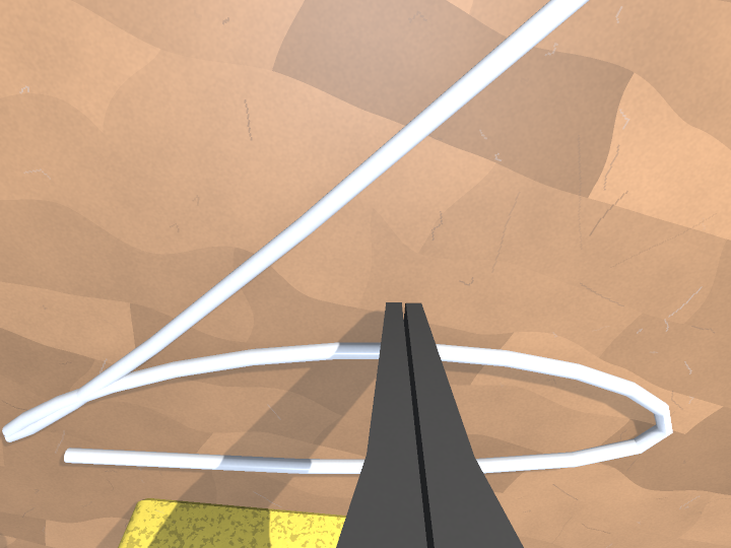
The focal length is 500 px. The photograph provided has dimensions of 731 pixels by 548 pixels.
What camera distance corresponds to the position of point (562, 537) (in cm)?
17.3

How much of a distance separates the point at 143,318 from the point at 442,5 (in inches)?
3.80

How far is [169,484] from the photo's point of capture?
6.29 inches

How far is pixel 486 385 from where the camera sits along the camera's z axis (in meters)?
0.134

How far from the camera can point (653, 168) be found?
3.99 inches

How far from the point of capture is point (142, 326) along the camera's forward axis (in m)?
0.125

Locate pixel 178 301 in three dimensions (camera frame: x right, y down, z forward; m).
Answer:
(-0.045, 0.007, 0.121)

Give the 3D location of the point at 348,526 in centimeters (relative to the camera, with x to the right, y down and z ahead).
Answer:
(-0.2, 3.4, 6.8)

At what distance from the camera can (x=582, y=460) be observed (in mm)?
145

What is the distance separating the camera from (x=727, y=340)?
4.93 inches

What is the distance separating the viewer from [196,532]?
6.08 inches

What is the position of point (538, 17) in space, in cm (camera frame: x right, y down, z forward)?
(2.9, -4.3, 8.4)

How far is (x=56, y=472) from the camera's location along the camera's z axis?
0.515 ft

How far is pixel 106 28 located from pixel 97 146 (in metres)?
0.023
